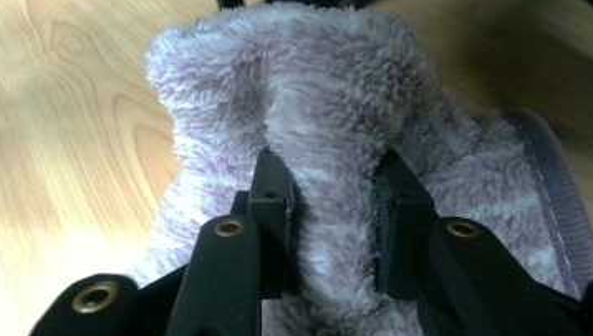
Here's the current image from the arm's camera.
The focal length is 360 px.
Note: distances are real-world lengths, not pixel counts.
Operator: Measure the straight-line distance from the spot at pixel [80, 326] to the spot at pixel [15, 288]. Tell me briefly.
Robot: They're about 11.2 centimeters apart.
Operator: How much is the distance from the spot at pixel [474, 244] to the spot at pixel [91, 53]? Tell me briefly.
Robot: Looks like 22.5 centimeters.
Operator: Compute the norm of the vector from the spot at pixel [381, 153] to the spot at pixel [459, 7]. Tell me briefly.
Robot: That's roughly 15.8 centimeters.
